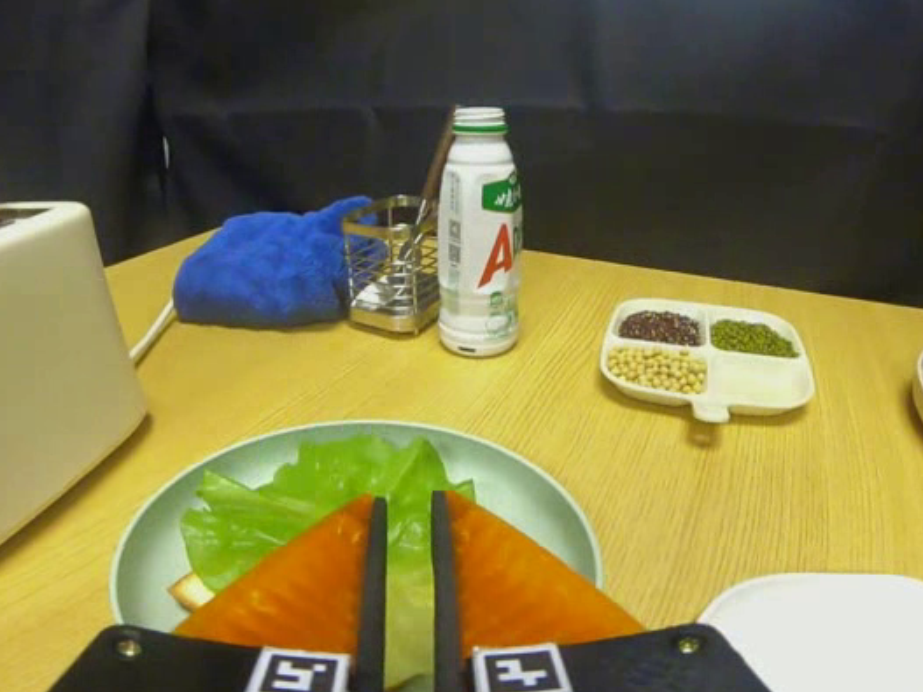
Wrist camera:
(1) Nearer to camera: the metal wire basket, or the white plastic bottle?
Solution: The white plastic bottle.
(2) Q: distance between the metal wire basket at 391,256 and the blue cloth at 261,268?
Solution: Approx. 4 inches.
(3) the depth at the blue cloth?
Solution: Approx. 19 inches.
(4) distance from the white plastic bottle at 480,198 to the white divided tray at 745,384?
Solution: Approx. 9 inches.
